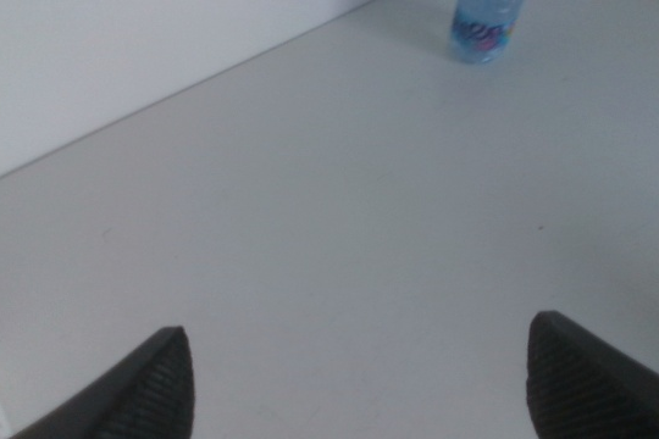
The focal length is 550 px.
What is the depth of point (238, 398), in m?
0.45
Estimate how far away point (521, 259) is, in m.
0.50
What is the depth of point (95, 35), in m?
0.48
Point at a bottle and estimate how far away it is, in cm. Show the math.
Location: (485, 17)
Edges: (452, 31), (510, 31)
Size in the image = 510 - 452 = 58 px
Physical size ≈ 6.2 cm
Depth = focal length * physical size / size in the image = 550 * 6.2 / 58 = 58.8 cm
